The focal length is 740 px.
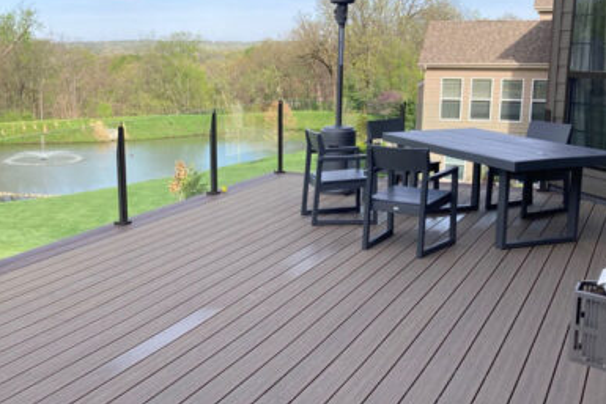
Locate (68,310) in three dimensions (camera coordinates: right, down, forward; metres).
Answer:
(-1.23, 0.57, 3.78)

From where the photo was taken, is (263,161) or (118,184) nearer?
(118,184)

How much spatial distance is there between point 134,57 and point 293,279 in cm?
3020

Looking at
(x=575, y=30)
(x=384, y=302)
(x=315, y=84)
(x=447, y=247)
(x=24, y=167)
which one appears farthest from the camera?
(x=315, y=84)

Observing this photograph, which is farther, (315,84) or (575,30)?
(315,84)

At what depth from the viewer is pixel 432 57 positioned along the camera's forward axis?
1714 cm

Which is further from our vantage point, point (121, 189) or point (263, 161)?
point (263, 161)

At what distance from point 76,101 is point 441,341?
28233mm

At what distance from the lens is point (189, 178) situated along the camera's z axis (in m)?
9.76

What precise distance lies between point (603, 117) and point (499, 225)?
244 centimetres

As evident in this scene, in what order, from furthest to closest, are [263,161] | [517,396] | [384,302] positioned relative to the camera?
[263,161] → [384,302] → [517,396]

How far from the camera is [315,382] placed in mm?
2980

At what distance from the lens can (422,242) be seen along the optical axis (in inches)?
186

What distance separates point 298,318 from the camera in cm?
370

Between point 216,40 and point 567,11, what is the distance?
30.7 m

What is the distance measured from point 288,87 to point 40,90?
10.2m

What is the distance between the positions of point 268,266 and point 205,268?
1.29 feet

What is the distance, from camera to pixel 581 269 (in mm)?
4553

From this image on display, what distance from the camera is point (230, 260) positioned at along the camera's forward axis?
186 inches

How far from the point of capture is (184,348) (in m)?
3.31

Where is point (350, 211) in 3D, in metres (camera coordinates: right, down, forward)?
(0.38, 0.08, 5.98)

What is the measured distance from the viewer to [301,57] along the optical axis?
28.3m

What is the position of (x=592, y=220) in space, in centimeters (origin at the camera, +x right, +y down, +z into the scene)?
(222, 15, 581)
